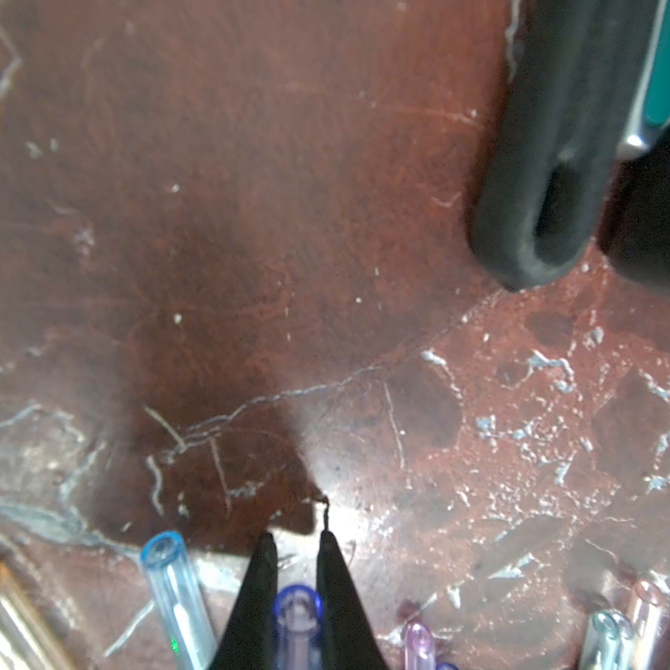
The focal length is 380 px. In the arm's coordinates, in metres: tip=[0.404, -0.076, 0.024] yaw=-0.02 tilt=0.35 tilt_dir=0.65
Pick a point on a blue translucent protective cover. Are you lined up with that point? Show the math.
Blue translucent protective cover: pixel (297, 618)
Spot straight below the gripper: (296, 546)
Gap right in the picture ≈ -0.004 m
Gap up in the picture ≈ -0.005 m
Picture right, in the arm's axes = (cos(yaw), sin(yaw)) = (cos(-0.02), sin(-0.02)) = (1.000, -0.020)
Picture up, in the arm's axes = (-sin(yaw), cos(yaw)) = (0.020, 1.000)
Move = gap right × picture right + gap up × picture up = -0.004 × (1.000, -0.020) + (-0.005) × (0.020, 1.000) = (-0.004, -0.005) m
Goal = tip + move = (0.404, -0.076) + (-0.004, -0.005) = (0.400, -0.081) m
Distance to move = √((-0.004)² + (-0.005)²) = 0.006 m
Lined up (within 0.02 m)? 0.006 < 0.02, so yes
